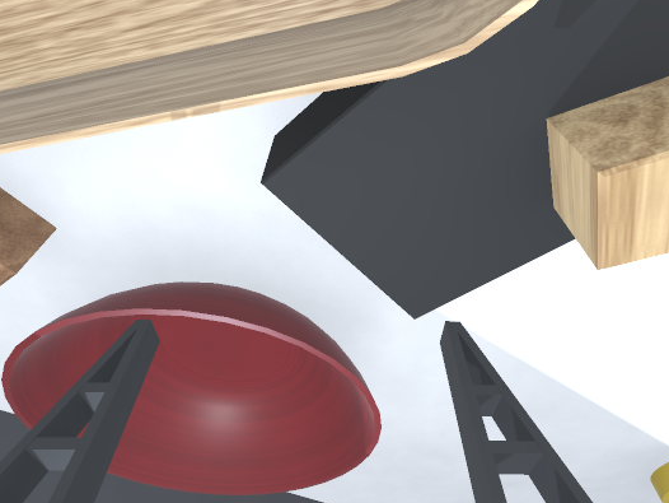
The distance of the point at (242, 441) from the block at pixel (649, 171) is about 259 mm.
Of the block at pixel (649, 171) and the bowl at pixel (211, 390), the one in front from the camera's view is the block.
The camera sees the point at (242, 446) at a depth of 263 mm.
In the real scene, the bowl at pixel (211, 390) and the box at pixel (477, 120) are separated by 230 mm, point to point.
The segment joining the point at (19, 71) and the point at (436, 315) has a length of 208 mm.
